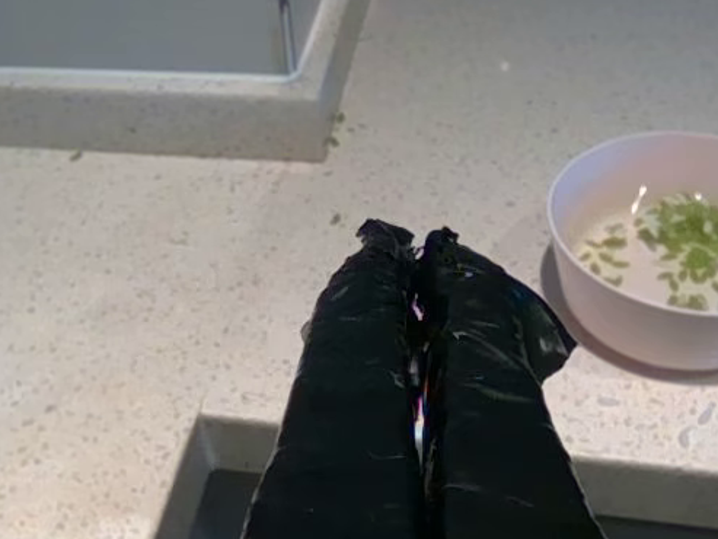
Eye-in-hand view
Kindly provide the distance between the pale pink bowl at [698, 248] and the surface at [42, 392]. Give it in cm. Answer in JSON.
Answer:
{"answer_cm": 30.0}
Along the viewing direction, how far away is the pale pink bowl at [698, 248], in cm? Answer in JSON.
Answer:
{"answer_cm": 43.9}
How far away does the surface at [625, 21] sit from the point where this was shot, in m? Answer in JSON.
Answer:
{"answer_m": 0.612}
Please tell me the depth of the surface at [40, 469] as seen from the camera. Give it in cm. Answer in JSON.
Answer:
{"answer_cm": 37.5}
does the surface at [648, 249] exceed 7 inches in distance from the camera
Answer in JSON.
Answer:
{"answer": true}
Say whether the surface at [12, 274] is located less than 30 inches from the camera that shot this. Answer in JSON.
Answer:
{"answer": true}
